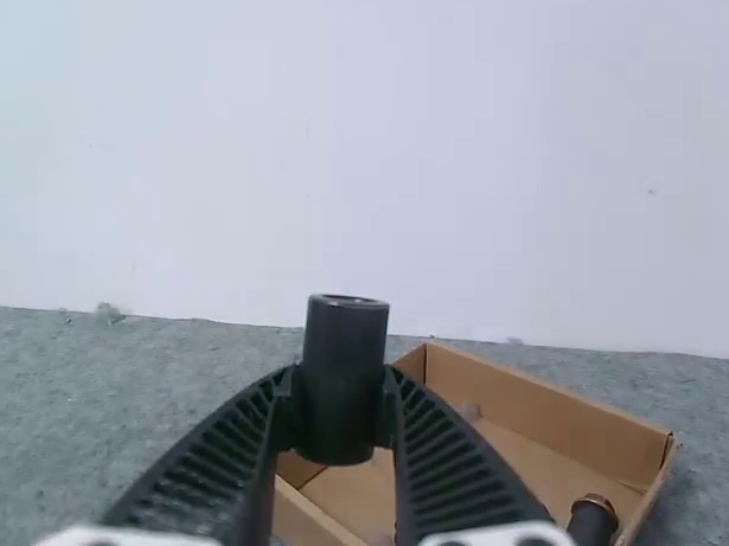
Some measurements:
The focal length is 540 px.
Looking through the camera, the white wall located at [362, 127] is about 400 mm away.
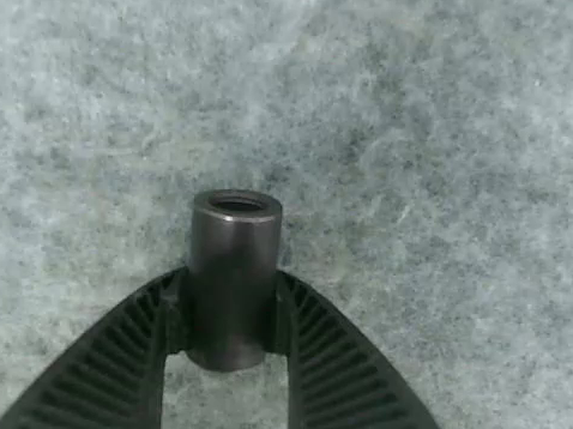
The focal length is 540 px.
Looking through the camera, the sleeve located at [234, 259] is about 112 mm away.
